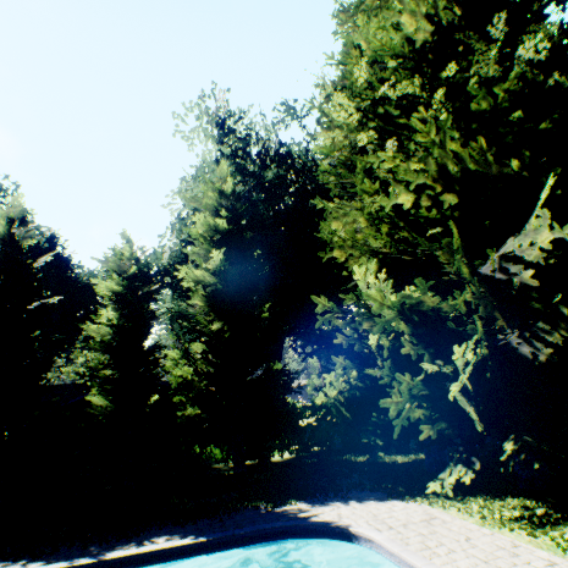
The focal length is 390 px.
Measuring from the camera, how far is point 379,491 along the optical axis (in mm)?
13590

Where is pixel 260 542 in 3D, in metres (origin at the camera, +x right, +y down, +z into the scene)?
(-0.66, 7.36, 10.62)

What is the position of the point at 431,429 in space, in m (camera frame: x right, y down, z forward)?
(4.64, 4.59, 12.06)

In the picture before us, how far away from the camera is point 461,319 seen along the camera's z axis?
12632 millimetres

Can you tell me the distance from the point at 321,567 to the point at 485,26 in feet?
58.9

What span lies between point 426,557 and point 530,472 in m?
6.42

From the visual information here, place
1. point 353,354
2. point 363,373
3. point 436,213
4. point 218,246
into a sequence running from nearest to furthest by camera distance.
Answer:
point 436,213 < point 363,373 < point 353,354 < point 218,246

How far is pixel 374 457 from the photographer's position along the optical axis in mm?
17221

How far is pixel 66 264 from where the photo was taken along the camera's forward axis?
37.9 meters

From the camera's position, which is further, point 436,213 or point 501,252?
point 436,213

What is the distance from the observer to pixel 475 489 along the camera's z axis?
1268cm

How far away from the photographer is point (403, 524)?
402 inches

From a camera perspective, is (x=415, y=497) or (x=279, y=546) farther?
(x=415, y=497)

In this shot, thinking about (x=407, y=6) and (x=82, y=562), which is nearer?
(x=82, y=562)

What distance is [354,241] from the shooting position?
16159mm

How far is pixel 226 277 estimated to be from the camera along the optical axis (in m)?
20.1

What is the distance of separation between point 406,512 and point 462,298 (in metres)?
6.76

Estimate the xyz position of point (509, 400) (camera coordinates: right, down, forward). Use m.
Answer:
(6.80, 3.53, 11.65)

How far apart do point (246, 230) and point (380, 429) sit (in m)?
13.1

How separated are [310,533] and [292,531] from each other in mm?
529

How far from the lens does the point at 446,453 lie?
15.8 metres

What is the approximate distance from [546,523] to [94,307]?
43259 mm

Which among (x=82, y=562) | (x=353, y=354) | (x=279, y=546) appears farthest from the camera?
(x=353, y=354)
